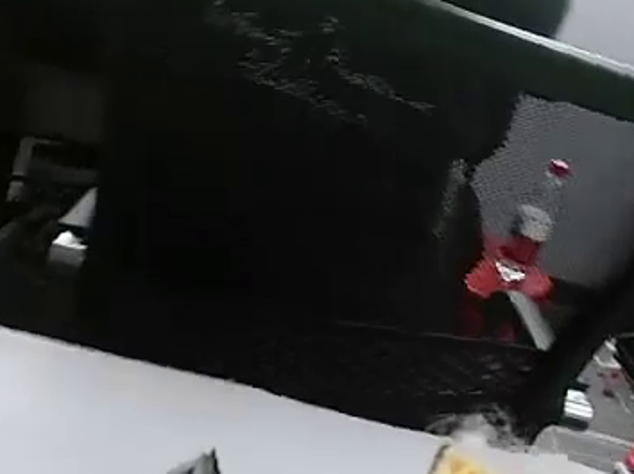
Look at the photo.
Please tell me whether the point at (380, 203) or the point at (165, 2) is farther from the camera.
the point at (380, 203)
Estimate how far from the lens the point at (342, 169) is.
595 mm
In this picture, how far from the camera is the point at (42, 381)?
435 mm
